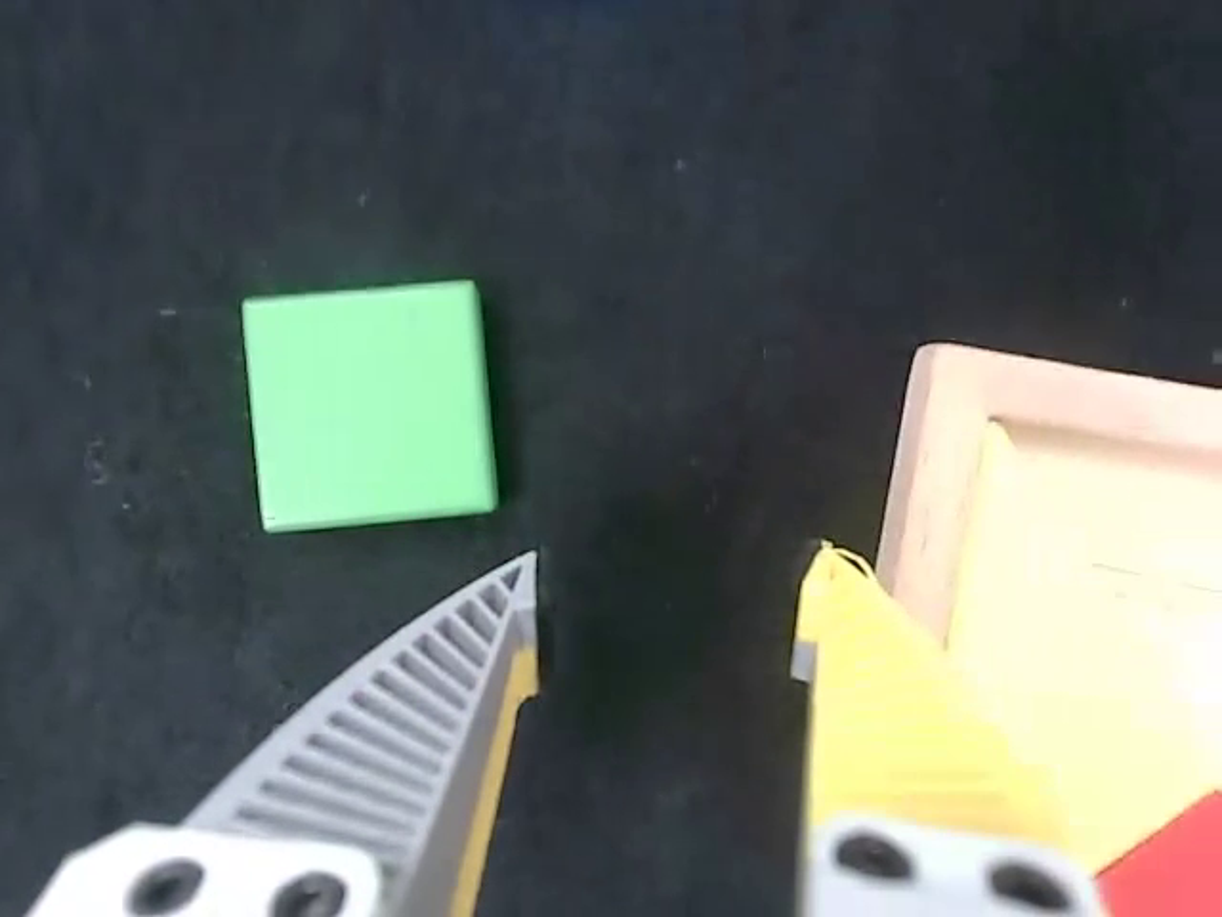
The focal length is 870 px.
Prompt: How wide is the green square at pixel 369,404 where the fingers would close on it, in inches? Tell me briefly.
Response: 1.4 inches, roughly.

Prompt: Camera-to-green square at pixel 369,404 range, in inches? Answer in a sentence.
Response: It's roughly 5.2 inches from the lens.

